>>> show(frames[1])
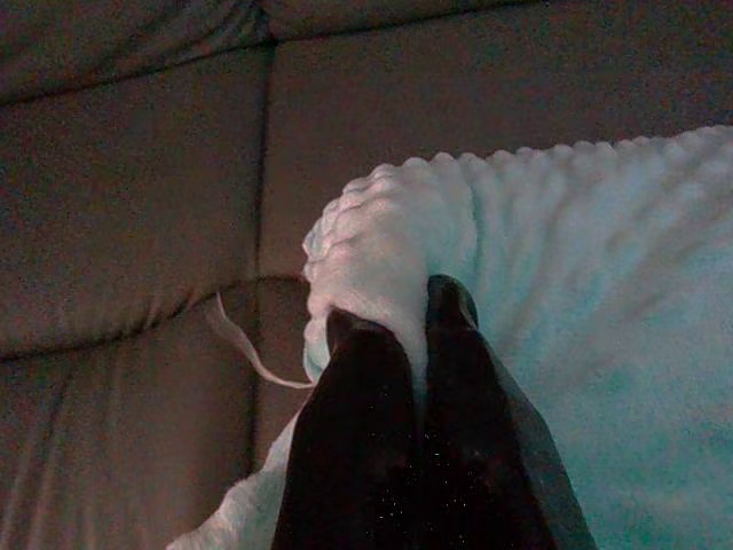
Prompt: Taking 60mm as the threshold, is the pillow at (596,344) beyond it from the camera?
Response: Yes.

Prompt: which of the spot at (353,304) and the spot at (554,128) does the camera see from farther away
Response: The spot at (554,128).

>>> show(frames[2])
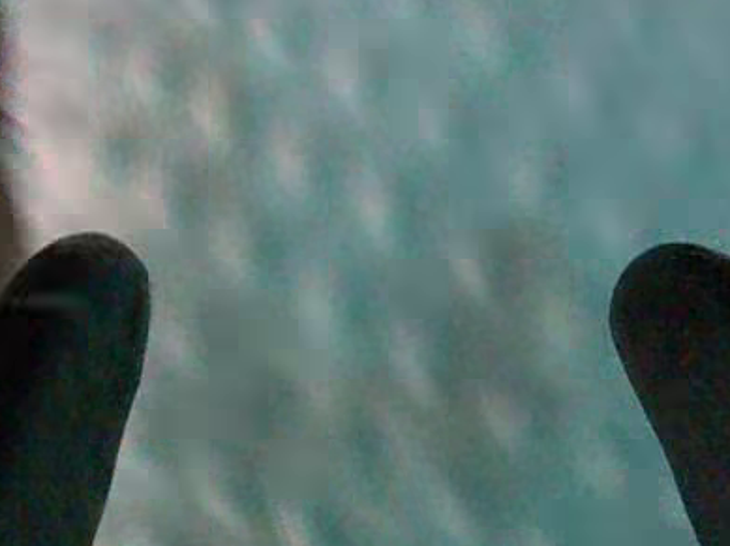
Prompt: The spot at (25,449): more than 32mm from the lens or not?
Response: Yes.

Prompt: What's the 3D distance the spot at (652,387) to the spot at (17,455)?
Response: Around 74mm.

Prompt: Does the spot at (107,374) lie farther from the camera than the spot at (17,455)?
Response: Yes.

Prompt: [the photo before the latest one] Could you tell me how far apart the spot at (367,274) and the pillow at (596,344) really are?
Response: Around 57mm.

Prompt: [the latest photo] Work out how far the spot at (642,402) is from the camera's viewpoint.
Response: Around 102mm.

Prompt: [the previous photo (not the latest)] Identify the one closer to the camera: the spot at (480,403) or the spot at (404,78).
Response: The spot at (480,403).

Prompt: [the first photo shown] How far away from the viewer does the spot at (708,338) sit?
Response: Around 97mm.

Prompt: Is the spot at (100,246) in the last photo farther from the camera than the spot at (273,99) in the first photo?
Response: No.

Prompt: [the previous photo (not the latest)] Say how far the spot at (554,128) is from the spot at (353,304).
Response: Around 344mm.

